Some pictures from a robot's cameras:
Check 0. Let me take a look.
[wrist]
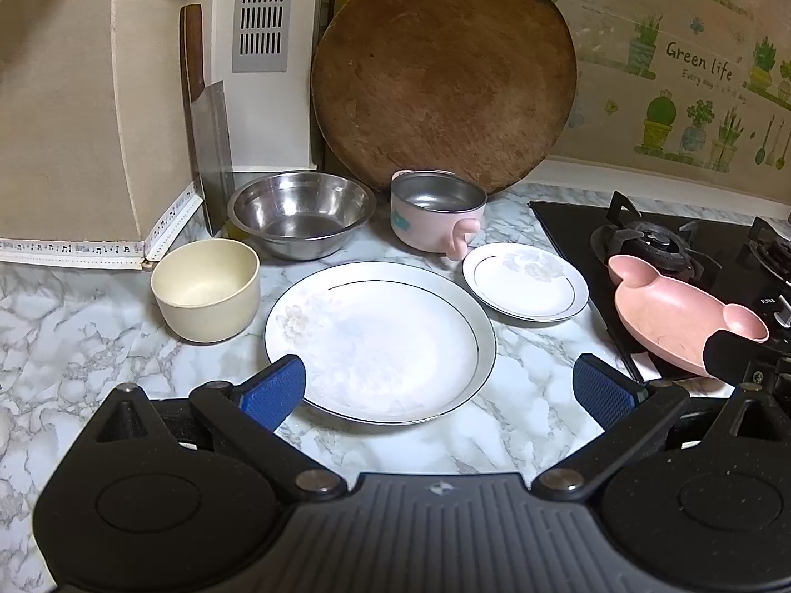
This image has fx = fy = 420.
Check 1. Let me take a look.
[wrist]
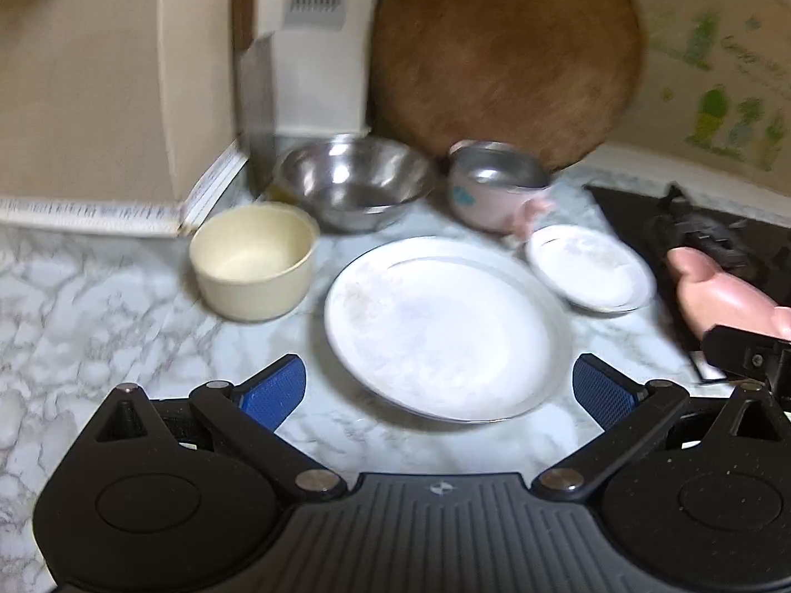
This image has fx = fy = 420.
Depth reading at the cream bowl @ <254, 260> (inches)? About 15.6 inches.
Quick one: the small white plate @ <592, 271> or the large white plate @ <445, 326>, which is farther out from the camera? The small white plate sits farther back.
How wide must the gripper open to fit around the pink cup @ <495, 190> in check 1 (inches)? I'd put it at 4.8 inches.
